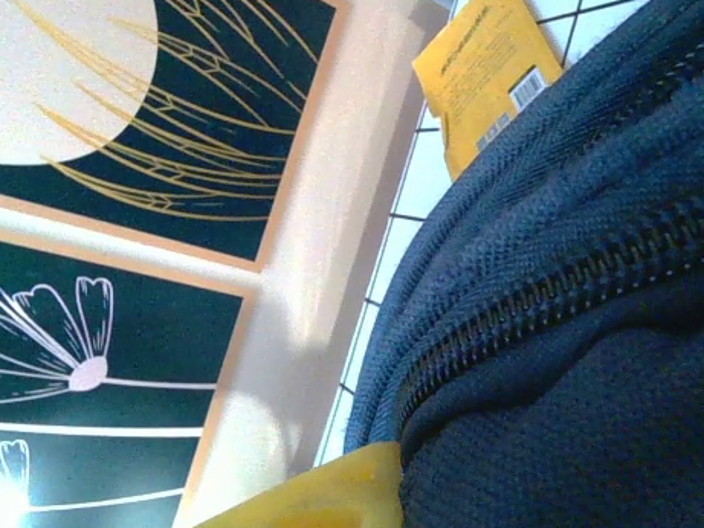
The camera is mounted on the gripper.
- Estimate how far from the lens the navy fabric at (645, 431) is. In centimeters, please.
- That's 5.7 cm.
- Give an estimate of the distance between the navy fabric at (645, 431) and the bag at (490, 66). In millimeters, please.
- About 559 mm.
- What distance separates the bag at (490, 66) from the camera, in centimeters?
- That's 56.6 cm.
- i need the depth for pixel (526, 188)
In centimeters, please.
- Roughly 7.9 cm from the viewpoint.
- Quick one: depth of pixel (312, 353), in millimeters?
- 755 mm or so.
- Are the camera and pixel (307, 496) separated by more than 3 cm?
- Yes.
